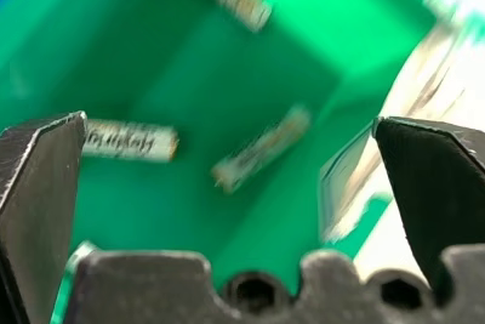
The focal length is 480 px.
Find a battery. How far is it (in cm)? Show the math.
Location: (232, 170)
Edges: (217, 183), (308, 112)
Apparent size = √((308 − 217)² + (183 − 112)²) = 115 px
Real size ≈ 5.0 cm
Depth = focal length × real size ÷ apparent size = 480 × 5.0 ÷ 115 = 20.9 cm
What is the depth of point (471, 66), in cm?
15.0
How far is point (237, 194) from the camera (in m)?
0.20
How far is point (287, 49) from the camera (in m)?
0.21
